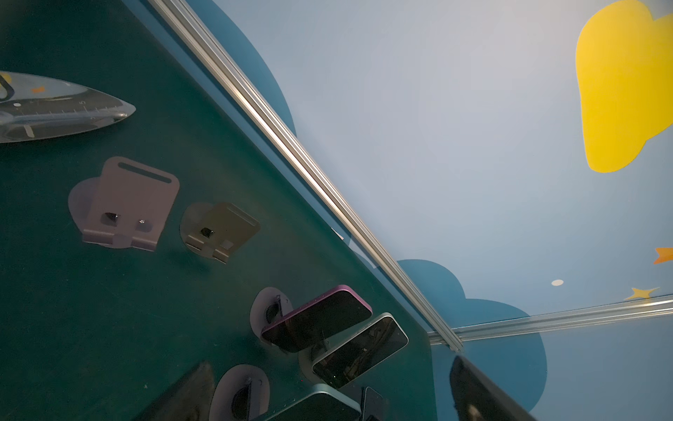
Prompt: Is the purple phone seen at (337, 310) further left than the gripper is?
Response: No.

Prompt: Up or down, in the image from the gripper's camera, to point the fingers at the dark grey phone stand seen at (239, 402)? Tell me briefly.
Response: Needs to go down.

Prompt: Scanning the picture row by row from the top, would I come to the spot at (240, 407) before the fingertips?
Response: No.

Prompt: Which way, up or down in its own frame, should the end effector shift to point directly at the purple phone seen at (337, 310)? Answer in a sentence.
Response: It's down.

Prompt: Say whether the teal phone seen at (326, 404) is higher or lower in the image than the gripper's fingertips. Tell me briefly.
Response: The teal phone seen at (326, 404) is lower in the image.

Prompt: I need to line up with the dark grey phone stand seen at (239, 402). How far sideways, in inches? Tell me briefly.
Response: Something like 5 in left.

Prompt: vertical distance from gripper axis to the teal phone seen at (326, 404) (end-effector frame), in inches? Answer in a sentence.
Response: I'd say 5 in down.

